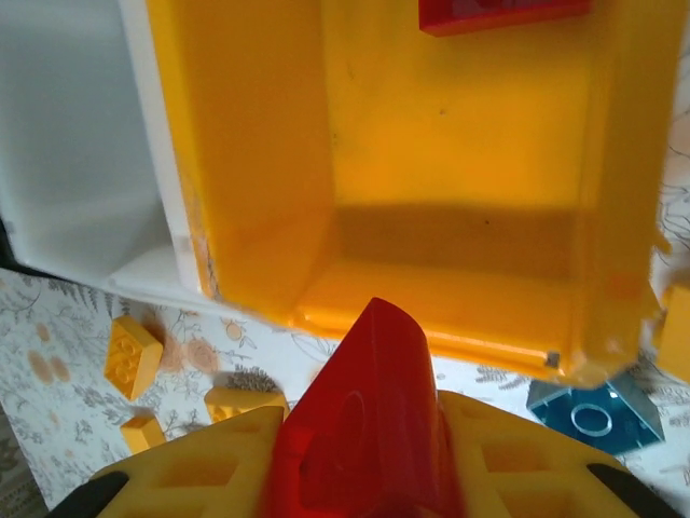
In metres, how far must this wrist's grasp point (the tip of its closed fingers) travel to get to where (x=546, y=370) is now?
0.07

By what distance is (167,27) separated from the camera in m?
0.11

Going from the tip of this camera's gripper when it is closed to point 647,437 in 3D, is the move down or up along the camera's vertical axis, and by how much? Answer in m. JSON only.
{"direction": "down", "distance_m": 0.026}

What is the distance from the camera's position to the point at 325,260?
187 mm

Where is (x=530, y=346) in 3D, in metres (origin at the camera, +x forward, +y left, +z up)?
(0.131, -0.057, -0.028)

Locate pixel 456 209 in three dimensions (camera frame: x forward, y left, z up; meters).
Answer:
(0.170, -0.044, 0.020)

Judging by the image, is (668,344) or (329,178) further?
(329,178)

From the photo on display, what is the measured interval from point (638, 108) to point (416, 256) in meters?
0.12

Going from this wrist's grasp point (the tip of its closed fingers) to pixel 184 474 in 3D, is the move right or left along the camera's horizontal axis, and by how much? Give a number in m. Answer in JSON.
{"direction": "left", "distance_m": 0.027}

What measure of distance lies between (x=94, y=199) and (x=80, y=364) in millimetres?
234

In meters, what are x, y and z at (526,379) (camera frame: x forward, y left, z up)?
(0.182, -0.078, -0.052)

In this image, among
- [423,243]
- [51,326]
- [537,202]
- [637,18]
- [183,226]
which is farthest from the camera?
[51,326]

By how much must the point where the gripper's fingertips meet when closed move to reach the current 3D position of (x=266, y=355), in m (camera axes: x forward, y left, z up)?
(0.162, 0.050, -0.023)

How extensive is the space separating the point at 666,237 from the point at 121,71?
259 millimetres

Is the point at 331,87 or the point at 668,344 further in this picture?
the point at 331,87

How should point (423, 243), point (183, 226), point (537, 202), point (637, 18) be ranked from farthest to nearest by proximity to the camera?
1. point (423, 243)
2. point (537, 202)
3. point (183, 226)
4. point (637, 18)

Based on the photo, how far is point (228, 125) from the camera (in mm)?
130

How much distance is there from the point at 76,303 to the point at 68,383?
0.11 m

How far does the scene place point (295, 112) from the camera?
15.7 centimetres

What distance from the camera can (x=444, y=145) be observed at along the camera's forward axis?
0.16 metres

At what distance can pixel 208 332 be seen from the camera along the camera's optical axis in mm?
275

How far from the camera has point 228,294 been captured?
0.14 metres

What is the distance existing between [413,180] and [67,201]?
0.549 ft

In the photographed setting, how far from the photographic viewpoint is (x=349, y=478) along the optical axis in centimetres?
6.7

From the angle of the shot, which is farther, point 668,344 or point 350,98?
point 350,98

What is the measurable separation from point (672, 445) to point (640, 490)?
142 mm

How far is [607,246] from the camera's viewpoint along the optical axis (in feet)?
0.27
